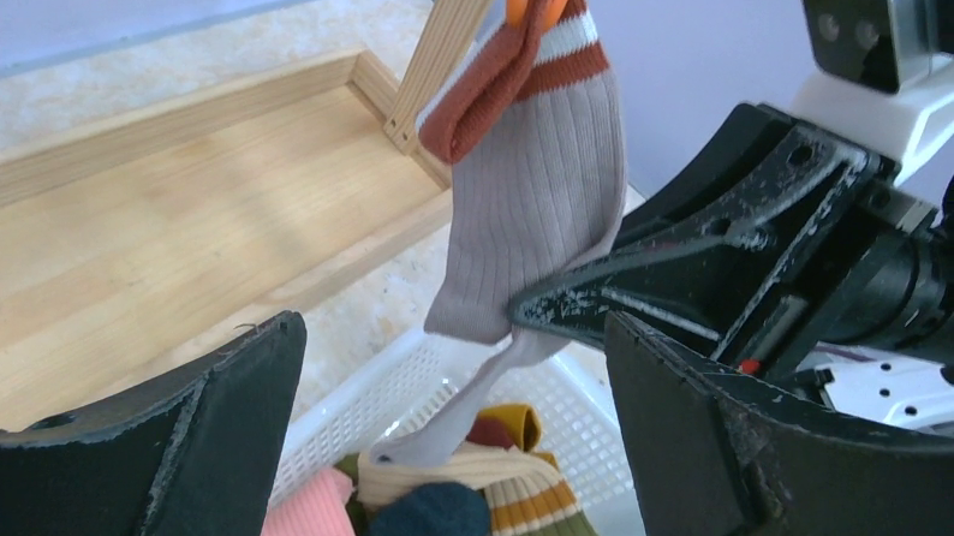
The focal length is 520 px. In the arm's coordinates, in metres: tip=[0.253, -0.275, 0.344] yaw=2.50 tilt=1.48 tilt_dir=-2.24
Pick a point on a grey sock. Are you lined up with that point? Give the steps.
Grey sock: at (536, 198)
Where the gripper would land, going straight down: (341, 491)
Offset right in the picture ≈ 0.028 m
Offset up in the picture ≈ 0.052 m
Picture right, in the arm's axes = (cos(yaw), sin(yaw)) = (cos(2.50), sin(2.50)) = (-0.801, 0.598)
Picture up, in the arm's axes = (-sin(yaw), cos(yaw)) = (-0.598, -0.801)
Move = offset right * picture right + offset up * picture up = 0.028 * (-0.801, 0.598) + 0.052 * (-0.598, -0.801) = (-0.054, -0.025) m
Target = tip + move = (0.253, -0.275) + (-0.054, -0.025) = (0.199, -0.300) m
Length of the move = sqrt((-0.054)^2 + (-0.025)^2) = 0.060 m
Lined up (within 0.02 m)? 0.060 >= 0.02, so no
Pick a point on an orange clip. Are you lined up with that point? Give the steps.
Orange clip: at (516, 3)
Where the gripper would land, going straight down: (341, 491)
Offset right in the picture ≈ -0.003 m
Offset up in the picture ≈ 0.063 m
Picture right, in the arm's axes = (cos(yaw), sin(yaw)) = (cos(2.50), sin(2.50)) = (-0.801, 0.598)
Picture up, in the arm's axes = (-sin(yaw), cos(yaw)) = (-0.598, -0.801)
Move = offset right * picture right + offset up * picture up = -0.003 * (-0.801, 0.598) + 0.063 * (-0.598, -0.801) = (-0.035, -0.052) m
Target = tip + move = (0.253, -0.275) + (-0.035, -0.052) = (0.218, -0.327) m
Length of the move = sqrt((-0.035)^2 + (-0.052)^2) = 0.063 m
Lined up (within 0.02 m)? 0.063 >= 0.02, so no
